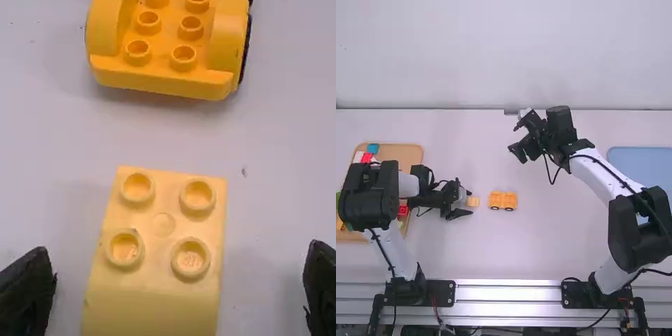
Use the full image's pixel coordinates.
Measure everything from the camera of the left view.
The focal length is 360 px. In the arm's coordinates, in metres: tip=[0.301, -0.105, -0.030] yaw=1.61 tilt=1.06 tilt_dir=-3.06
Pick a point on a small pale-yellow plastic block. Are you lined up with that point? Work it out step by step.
Small pale-yellow plastic block: at (153, 276)
Going straight down, the gripper lands at: (177, 263)
Offset right in the picture: about -0.004 m
Offset up in the picture: about -0.007 m
Picture right, in the arm's axes = (cos(yaw), sin(yaw)) = (cos(1.61), sin(1.61)) = (-0.039, 0.999)
Picture up, in the arm's axes = (-sin(yaw), cos(yaw)) = (-0.999, -0.039)
Move = offset right * picture right + offset up * picture up = -0.004 * (-0.039, 0.999) + (-0.007) * (-0.999, -0.039) = (0.007, -0.004) m
New position = tip + move = (0.301, -0.105) + (0.007, -0.004) = (0.308, -0.109) m
Distance to move = sqrt(0.007^2 + (-0.004)^2) = 0.008 m
Lined up (within 0.02 m)? 0.008 < 0.02, so yes
